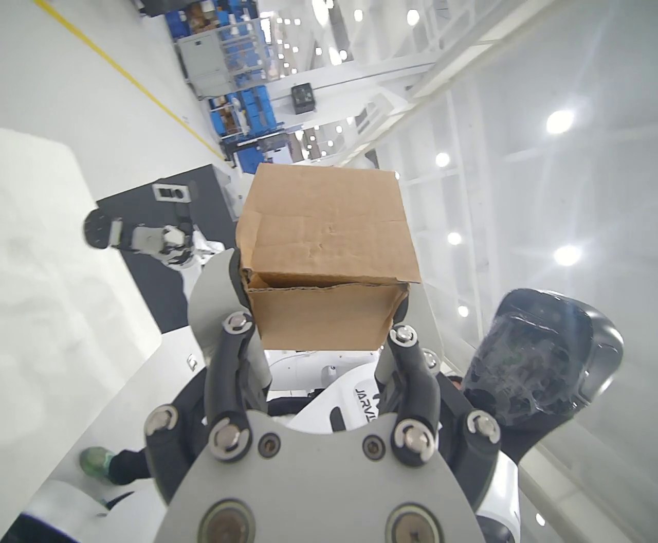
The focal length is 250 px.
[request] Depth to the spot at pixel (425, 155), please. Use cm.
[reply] Roughly 713.6 centimeters
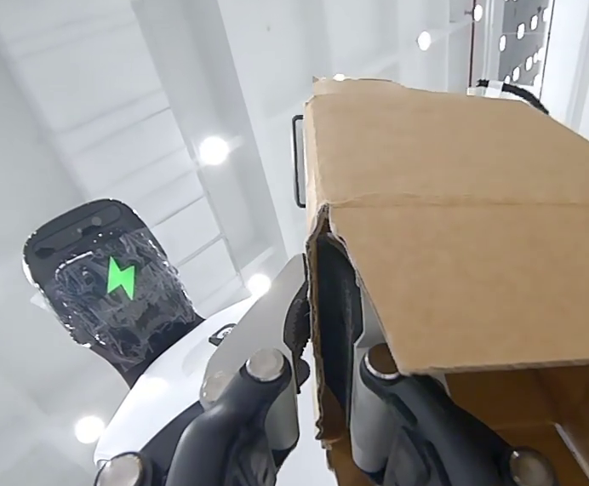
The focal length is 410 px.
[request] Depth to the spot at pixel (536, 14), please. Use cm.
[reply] Roughly 669.5 centimeters
